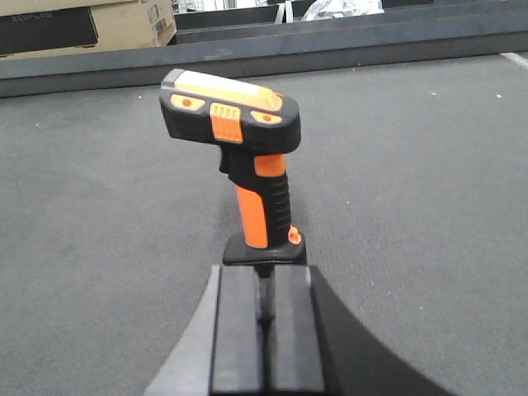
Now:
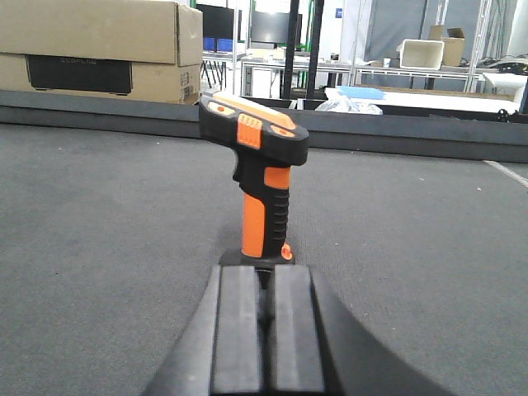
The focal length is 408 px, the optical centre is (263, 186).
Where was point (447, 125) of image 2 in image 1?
[457, 20]
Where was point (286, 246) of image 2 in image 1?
[293, 229]
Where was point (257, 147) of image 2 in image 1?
[240, 141]
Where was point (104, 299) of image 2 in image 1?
[110, 320]
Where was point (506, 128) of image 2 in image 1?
[525, 12]
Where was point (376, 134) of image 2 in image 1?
[378, 44]
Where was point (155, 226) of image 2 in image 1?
[151, 212]
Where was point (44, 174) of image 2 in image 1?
[26, 162]
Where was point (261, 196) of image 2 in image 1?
[256, 188]
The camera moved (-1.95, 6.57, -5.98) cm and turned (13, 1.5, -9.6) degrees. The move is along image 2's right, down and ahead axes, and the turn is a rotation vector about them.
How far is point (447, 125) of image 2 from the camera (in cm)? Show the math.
Match in image 1: (457, 20)
Lens distortion: small
Corrected for the turn = (457, 20) rotated by (-13, -1.5, 9.6) degrees = (450, 152)
Parallax in y = 152 - 125 = 27 px
Pixels from centre = 152 - 186 = -34 px
Depth = (focal length × move down - pixels from centre × move ahead) / parallax = (408 × 6.57 - (-34) × (-5.98)) / 27 = (2680.56 - 203.32) / 27 = 2477.24 / 27 = 91.7 cm
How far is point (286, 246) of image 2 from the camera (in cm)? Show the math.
Match in image 1: (293, 229)
Lens distortion: small
Corrected for the turn = (293, 229) rotated by (-13, -1.5, 9.6) degrees = (268, 330)
Parallax in y = 330 - 246 = 84 px
Pixels from centre = 330 - 186 = 144 px
Depth = (focal length × move down - pixels from centre × move ahead) / parallax = (408 × 6.57 - 144 × (-5.98)) / 84 = (2680.56 - (-861.12)) / 84 = 3541.68 / 84 = 42.2 cm
